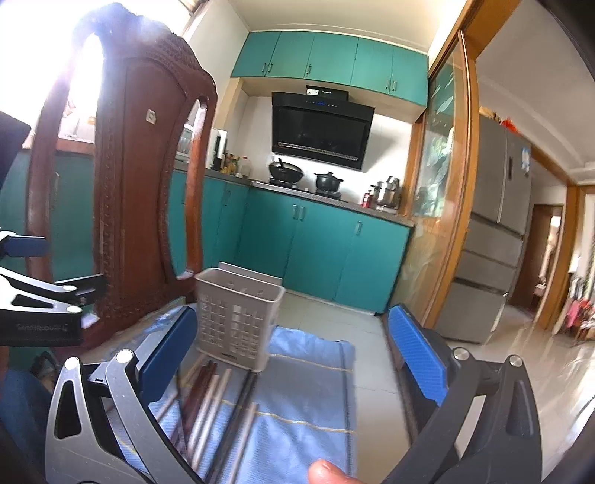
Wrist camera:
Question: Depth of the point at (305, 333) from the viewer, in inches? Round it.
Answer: Around 21 in.

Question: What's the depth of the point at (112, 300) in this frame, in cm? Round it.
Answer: 27 cm, roughly.

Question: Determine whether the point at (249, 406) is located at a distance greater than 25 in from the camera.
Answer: No.

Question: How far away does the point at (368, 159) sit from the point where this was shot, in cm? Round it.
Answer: About 209 cm.

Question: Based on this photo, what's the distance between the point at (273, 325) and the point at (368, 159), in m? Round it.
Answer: Looks like 2.11 m.

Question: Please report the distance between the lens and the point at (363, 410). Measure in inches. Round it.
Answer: I'd estimate 30 in.

